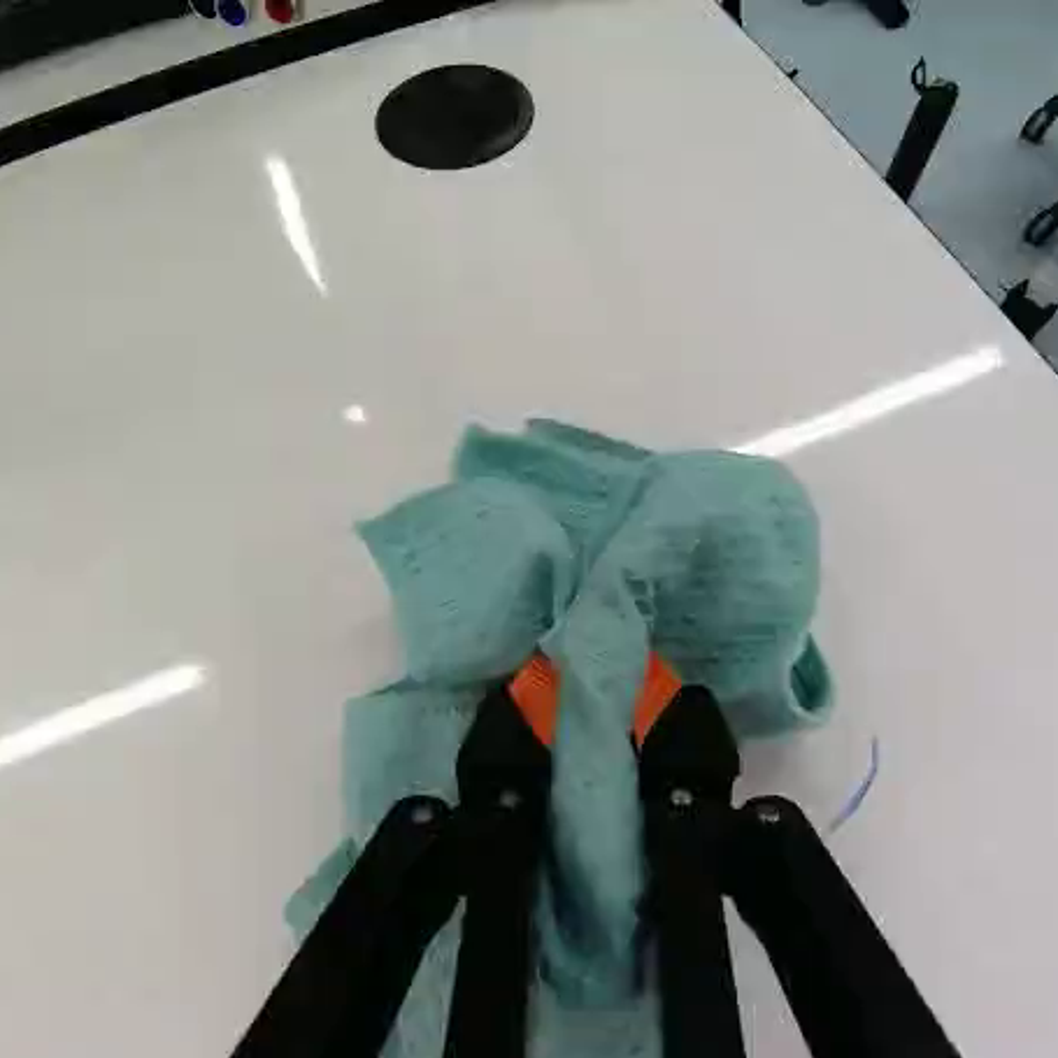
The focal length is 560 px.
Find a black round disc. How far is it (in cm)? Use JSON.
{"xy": [454, 117], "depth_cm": 31.5}
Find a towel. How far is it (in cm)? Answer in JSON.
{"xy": [582, 547], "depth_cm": 15.6}
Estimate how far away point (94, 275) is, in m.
0.281
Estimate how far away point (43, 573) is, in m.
0.225
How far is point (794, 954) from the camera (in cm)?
10.6
